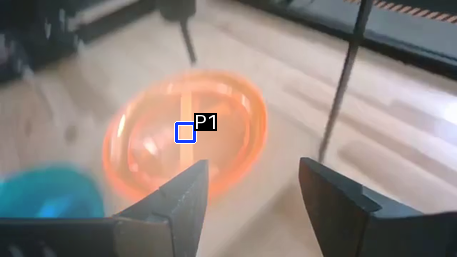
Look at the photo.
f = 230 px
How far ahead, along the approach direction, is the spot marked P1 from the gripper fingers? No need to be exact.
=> 117 mm.
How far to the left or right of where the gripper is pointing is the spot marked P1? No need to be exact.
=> Left: 57 mm.
